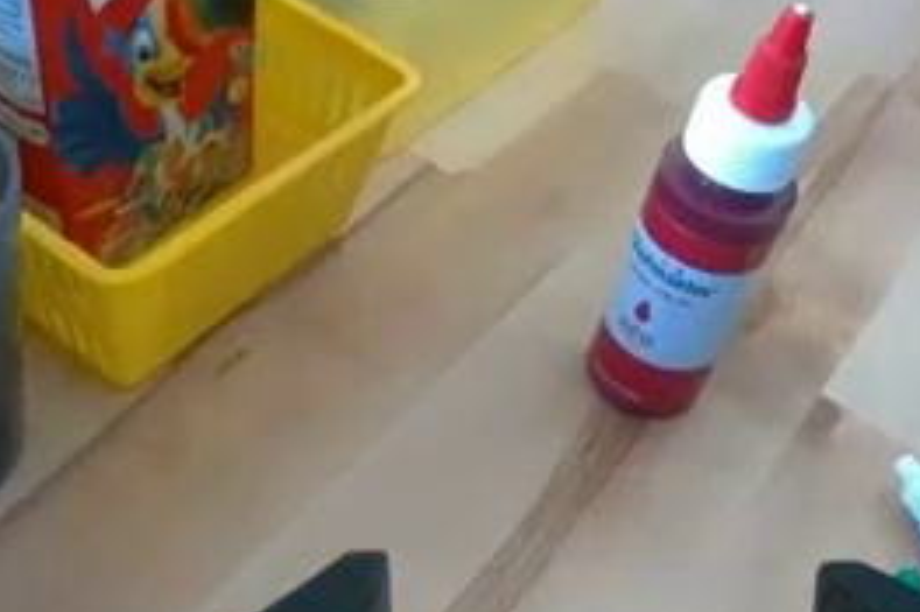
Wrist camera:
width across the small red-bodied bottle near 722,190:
3.3 cm
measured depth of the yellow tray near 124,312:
25.6 cm
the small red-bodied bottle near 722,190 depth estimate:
25.9 cm
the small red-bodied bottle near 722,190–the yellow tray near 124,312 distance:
13.9 cm
